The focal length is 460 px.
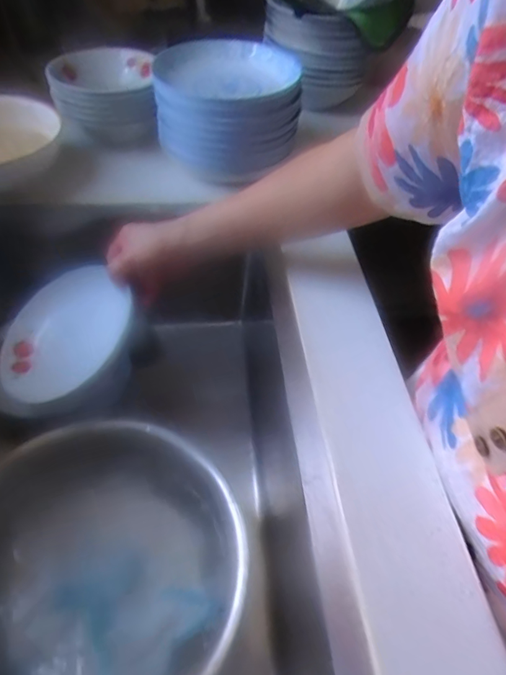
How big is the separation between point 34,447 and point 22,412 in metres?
0.057

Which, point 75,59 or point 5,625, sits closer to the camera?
point 5,625

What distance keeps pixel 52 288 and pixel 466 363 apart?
45.8 cm

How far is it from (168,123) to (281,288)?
0.248m

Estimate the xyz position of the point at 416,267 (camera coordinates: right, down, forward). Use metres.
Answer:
(0.323, -0.138, 0.904)

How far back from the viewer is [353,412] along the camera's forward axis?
39.4cm

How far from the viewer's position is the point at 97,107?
0.552 metres

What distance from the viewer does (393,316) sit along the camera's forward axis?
0.942 m

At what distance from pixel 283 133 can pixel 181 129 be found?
124 mm

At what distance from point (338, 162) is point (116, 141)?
0.345 m

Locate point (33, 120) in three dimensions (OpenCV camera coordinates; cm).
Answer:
(-26.9, -26.7, 56.1)

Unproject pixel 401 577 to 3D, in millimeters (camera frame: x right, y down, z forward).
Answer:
(99, 160, 304)

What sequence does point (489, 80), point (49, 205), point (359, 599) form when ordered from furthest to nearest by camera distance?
point (49, 205) → point (359, 599) → point (489, 80)

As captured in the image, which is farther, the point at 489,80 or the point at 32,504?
the point at 32,504

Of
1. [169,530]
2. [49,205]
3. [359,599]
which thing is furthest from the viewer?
[49,205]

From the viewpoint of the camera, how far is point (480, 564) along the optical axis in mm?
323

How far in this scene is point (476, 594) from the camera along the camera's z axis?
29.8 centimetres

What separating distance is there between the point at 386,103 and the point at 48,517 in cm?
45.1

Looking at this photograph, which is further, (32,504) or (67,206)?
(67,206)

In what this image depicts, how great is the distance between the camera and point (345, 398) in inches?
15.89

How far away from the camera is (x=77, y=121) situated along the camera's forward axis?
22.48 inches

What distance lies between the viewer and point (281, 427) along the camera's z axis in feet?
2.146

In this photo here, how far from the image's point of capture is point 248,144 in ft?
1.774
